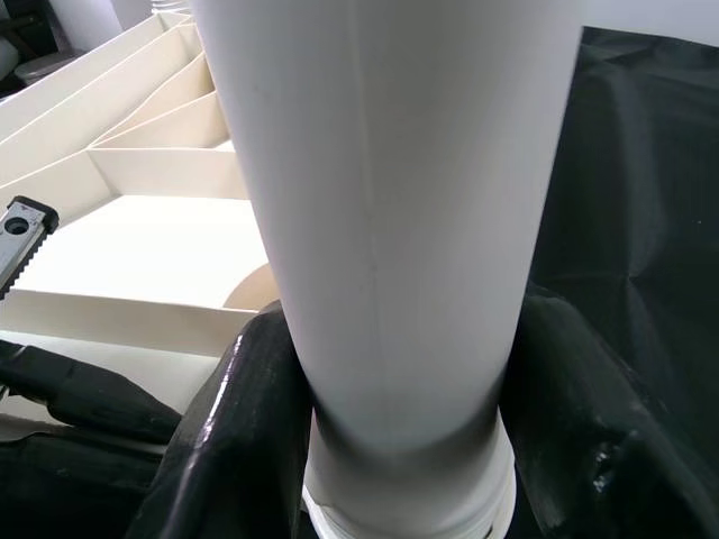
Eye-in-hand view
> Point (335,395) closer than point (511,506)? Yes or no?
Yes
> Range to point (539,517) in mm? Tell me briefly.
Its depth is about 64 mm.
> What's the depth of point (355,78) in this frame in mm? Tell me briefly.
53 mm, roughly.
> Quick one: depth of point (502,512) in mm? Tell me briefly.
Estimated at 87 mm.
